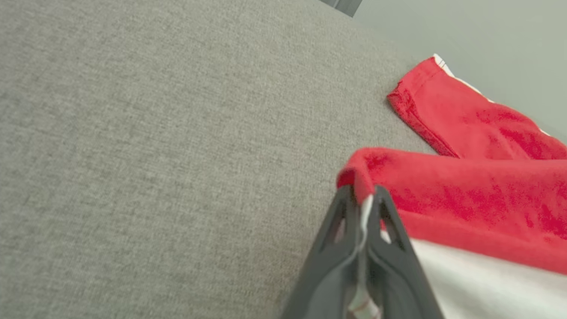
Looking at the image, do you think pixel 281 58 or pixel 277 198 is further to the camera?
pixel 281 58

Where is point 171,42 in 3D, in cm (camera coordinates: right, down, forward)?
(-6.1, -6.5, 21.8)

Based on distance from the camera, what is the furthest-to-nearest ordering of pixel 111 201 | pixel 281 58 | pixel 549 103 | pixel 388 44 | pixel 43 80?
pixel 549 103, pixel 388 44, pixel 281 58, pixel 43 80, pixel 111 201

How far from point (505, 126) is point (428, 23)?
1.507 feet

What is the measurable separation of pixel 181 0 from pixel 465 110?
0.24 m

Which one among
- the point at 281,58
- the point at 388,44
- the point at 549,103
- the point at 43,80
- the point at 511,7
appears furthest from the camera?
the point at 549,103

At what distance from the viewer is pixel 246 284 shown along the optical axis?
14.4 centimetres

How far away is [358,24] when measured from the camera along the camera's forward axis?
36.4cm

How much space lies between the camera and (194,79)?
205 mm

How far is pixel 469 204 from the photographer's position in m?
0.21

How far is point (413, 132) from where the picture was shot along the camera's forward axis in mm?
258

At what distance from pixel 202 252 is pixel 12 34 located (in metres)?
0.13

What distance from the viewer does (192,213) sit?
0.509 ft

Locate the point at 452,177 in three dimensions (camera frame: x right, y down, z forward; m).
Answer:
(0.100, 0.010, 0.204)

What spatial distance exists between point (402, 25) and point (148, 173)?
0.66 metres

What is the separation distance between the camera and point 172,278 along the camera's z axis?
137mm

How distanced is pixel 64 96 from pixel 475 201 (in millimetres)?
219

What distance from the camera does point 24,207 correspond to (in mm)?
136

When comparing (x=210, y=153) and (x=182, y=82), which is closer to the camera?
(x=210, y=153)

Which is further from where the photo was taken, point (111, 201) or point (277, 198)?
point (277, 198)

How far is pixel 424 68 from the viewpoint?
1.047ft

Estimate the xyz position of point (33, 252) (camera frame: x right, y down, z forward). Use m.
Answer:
(-0.079, 0.030, 0.129)

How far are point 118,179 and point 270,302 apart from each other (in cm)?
7.6
